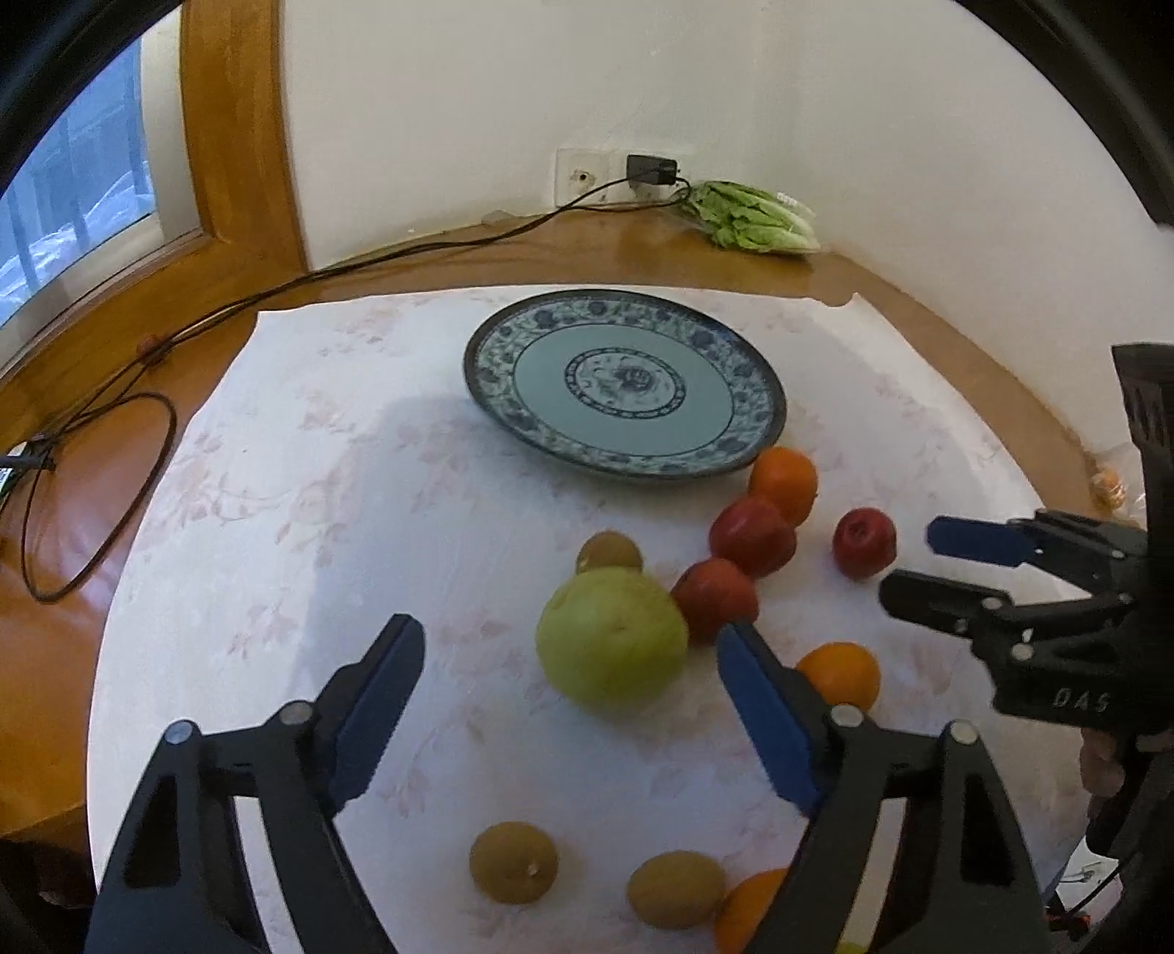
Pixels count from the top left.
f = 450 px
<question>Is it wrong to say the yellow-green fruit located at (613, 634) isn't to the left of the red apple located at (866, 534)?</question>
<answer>yes</answer>
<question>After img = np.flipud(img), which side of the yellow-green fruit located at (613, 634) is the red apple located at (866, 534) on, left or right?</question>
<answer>right</answer>
